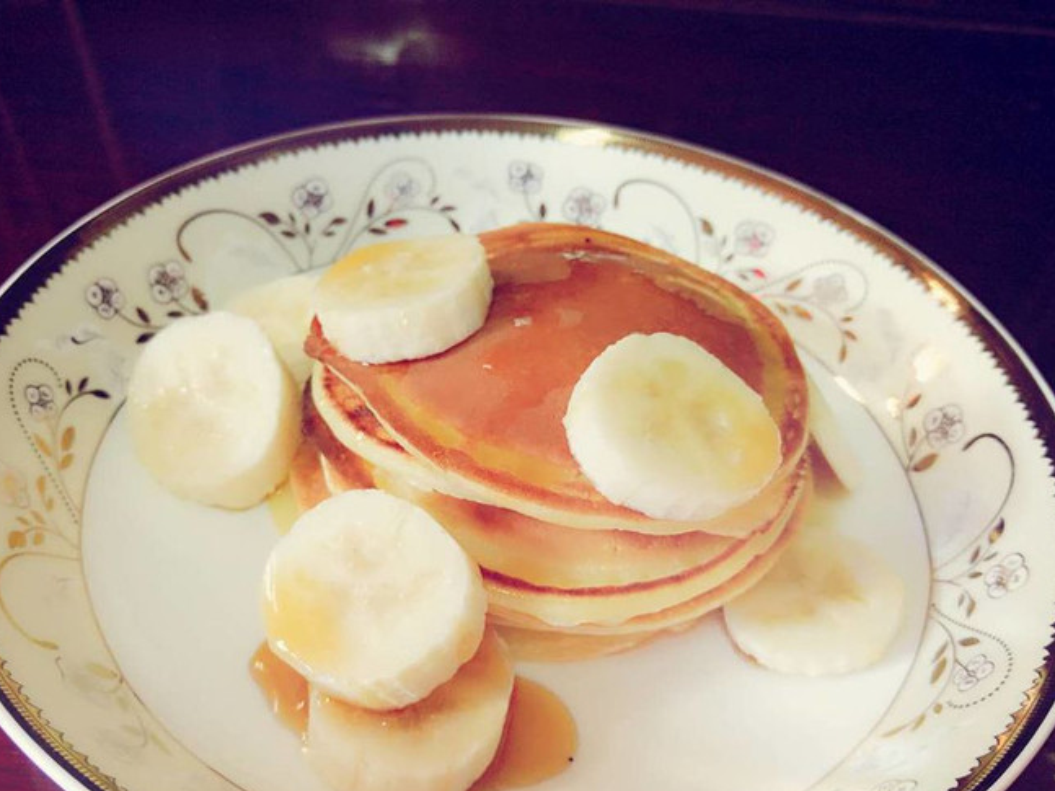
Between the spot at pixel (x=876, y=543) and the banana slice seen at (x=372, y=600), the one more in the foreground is the banana slice seen at (x=372, y=600).
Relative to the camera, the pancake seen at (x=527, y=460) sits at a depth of 21.9 cm.
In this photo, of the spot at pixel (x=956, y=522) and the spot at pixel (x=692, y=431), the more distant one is the spot at pixel (x=956, y=522).
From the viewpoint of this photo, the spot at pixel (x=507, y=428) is 22.2 cm away.
